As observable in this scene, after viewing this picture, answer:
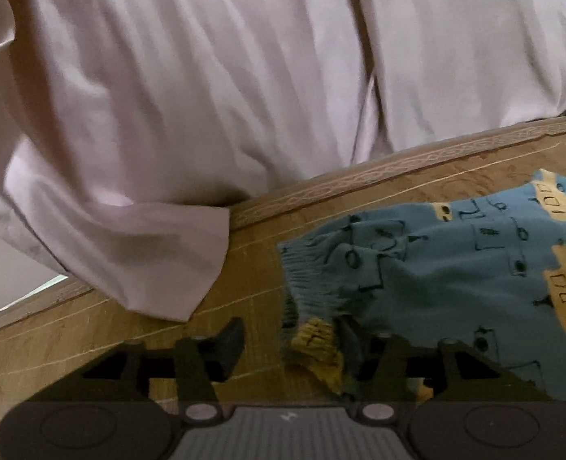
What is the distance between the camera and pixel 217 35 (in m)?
0.259

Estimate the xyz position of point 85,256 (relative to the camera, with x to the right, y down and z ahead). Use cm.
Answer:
(-16.1, 1.9, 20.4)

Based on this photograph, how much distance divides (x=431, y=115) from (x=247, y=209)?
257mm

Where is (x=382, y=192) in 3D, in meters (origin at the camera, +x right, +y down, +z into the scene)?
(0.096, -0.038, 0.279)

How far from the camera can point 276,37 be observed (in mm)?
279

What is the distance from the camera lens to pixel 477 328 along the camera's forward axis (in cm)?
12.5

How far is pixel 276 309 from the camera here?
19.6cm

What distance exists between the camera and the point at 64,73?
21.5cm

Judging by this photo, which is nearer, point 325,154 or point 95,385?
point 95,385

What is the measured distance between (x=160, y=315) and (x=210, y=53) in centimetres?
25.8

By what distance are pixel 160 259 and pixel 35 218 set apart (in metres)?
0.116

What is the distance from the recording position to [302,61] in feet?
0.978

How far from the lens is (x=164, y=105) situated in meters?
0.259

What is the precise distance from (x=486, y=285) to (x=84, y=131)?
0.378m

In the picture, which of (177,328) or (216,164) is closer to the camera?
(177,328)

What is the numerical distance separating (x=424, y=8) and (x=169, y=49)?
28.2cm

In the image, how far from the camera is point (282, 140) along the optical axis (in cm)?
33.6

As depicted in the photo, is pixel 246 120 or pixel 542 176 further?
pixel 246 120

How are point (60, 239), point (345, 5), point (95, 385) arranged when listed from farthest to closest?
point (345, 5) → point (60, 239) → point (95, 385)

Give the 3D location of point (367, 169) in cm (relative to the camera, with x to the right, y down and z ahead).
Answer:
(9.5, -6.8, 32.1)

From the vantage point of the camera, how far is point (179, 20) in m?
0.236

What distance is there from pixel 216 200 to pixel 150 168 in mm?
84

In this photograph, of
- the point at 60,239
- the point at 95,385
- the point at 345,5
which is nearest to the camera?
the point at 95,385
